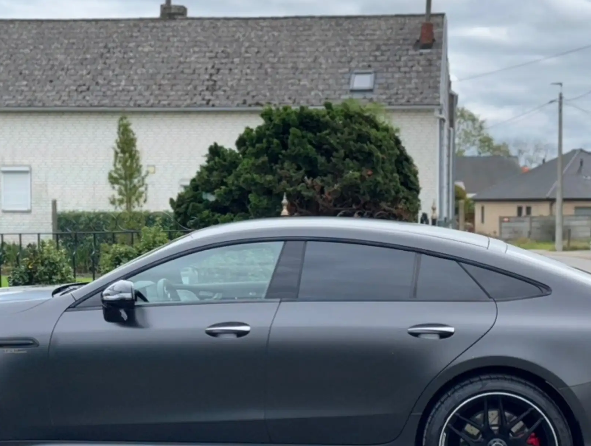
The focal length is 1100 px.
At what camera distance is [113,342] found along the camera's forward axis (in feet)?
18.0

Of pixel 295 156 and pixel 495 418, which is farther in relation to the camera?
pixel 295 156

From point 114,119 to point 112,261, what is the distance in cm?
2153

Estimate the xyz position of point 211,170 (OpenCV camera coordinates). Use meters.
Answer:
(-1.12, -0.70, 14.55)

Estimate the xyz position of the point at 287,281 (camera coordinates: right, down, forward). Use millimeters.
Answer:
(-40, 299, 5606)

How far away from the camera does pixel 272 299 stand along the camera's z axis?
5.55 meters

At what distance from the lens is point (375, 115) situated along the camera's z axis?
17420 mm

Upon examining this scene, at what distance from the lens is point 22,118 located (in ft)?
109

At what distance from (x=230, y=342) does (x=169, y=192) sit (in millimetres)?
28319

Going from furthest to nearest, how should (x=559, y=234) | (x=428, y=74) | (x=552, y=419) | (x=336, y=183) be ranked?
(x=559, y=234) > (x=428, y=74) > (x=336, y=183) > (x=552, y=419)

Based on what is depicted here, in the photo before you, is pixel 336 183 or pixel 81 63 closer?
pixel 336 183

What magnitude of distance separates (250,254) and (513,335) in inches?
54.9

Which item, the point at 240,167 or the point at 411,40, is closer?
the point at 240,167

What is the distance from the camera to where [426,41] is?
110 feet

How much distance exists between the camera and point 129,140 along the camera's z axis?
30475mm

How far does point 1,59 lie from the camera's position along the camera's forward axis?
113 ft

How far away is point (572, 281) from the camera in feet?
18.3

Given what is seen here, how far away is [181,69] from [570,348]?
2947 centimetres

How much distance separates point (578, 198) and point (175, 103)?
170 ft

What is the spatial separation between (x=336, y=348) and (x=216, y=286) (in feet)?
2.41

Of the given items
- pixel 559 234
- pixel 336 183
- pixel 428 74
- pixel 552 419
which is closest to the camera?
pixel 552 419

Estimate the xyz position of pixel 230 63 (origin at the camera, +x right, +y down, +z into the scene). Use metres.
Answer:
(-2.00, -4.93, 34.01)

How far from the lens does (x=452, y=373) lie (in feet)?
17.5
